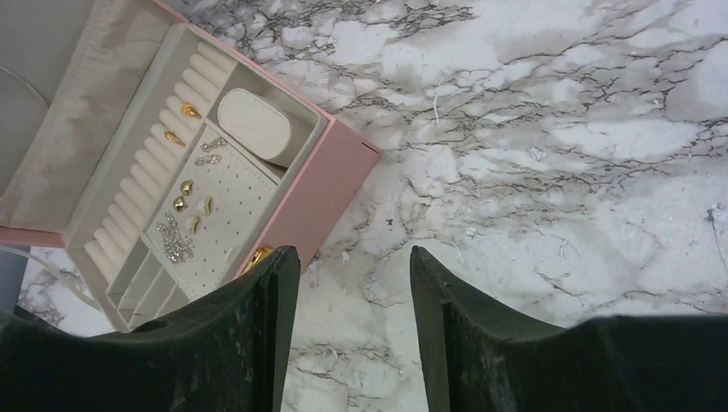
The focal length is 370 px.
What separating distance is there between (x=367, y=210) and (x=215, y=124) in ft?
0.435

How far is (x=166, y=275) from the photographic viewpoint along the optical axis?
0.277m

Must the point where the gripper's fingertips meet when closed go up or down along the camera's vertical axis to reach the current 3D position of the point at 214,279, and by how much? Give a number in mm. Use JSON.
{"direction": "down", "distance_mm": 30}

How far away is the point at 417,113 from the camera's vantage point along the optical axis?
0.955 ft

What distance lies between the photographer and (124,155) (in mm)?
313

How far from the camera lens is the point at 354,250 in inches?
11.78

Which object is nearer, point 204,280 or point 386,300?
point 204,280

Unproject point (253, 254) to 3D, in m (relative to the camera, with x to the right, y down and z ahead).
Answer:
(-0.074, 0.030, 0.243)

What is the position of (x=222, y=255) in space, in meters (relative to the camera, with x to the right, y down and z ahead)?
(-0.097, 0.032, 0.252)

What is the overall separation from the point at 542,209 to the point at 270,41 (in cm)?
29.4

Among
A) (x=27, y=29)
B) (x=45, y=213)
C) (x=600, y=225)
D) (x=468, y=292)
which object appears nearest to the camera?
(x=468, y=292)

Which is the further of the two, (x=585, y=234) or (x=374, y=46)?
(x=374, y=46)

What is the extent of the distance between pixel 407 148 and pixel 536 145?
93 millimetres

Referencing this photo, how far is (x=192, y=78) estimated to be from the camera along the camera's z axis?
1.000ft

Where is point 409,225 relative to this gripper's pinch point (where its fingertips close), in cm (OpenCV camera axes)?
(3.8, -0.6, 13.3)

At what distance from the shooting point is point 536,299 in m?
0.240

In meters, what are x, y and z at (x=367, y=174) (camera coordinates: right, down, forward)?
(0.001, -0.027, 0.301)

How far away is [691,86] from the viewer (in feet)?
0.719

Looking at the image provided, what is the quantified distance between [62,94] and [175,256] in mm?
150

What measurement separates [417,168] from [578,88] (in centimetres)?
12.0

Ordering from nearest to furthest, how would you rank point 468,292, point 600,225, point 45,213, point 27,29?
point 468,292 < point 600,225 < point 27,29 < point 45,213

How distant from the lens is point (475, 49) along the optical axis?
0.278 m

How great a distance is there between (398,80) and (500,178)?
11.5 centimetres

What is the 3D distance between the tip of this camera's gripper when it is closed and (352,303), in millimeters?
156

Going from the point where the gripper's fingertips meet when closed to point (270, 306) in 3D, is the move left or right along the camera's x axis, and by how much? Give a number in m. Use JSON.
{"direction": "left", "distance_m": 0.022}

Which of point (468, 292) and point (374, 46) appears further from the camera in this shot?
point (374, 46)

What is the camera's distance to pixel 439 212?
0.899 feet
